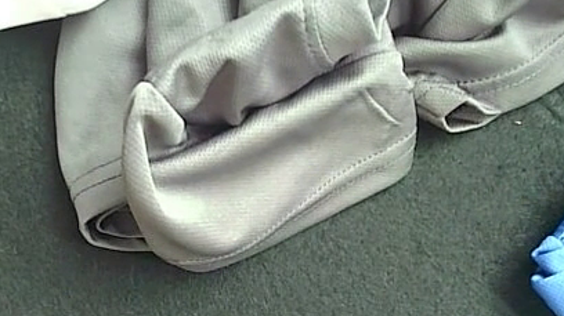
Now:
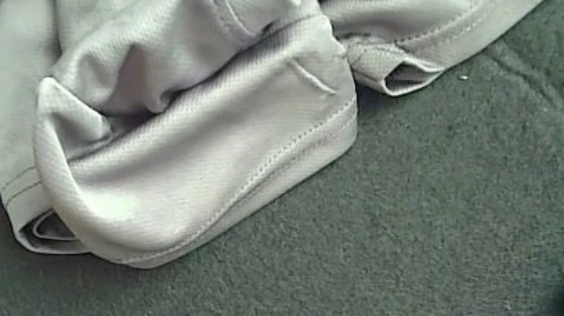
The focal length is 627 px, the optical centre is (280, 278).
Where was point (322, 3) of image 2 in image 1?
[396, 40]
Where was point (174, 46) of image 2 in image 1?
[263, 65]
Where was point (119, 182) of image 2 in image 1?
[188, 187]
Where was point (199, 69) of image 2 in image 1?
[279, 89]
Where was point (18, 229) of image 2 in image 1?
[84, 222]
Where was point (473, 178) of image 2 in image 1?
[518, 217]
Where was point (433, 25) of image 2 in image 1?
[495, 71]
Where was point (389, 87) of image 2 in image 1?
[448, 124]
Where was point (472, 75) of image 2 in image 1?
[525, 121]
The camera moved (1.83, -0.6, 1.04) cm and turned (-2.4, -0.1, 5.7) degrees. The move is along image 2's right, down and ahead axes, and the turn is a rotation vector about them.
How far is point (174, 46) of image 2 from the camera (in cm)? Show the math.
Match in image 1: (263, 65)
Lens distortion: small
Corrected for the turn = (263, 65) rotated by (2.4, 0.1, -5.7) degrees = (241, 38)
Shift in x = 241 - 174 = 67 px
Pixels from centre = 241 - 280 = -39 px
Depth = (focal length × move right - pixels from centre × move ahead) / shift = (627 × 1.83 - (-39) × 1.04) / 67 = (1147.41 - (-40.56)) / 67 = 1187.97 / 67 = 17.7 cm
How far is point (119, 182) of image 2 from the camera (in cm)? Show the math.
Match in image 1: (188, 187)
Lens distortion: small
Corrected for the turn = (188, 187) rotated by (2.4, 0.1, -5.7) degrees = (179, 170)
Shift in x = 179 - 119 = 60 px
Pixels from centre = 179 - 280 = -101 px
Depth = (focal length × move right - pixels from centre × move ahead) / shift = (627 × 1.83 - (-101) × 1.04) / 60 = (1147.41 - (-105.04)) / 60 = 1252.45 / 60 = 20.9 cm
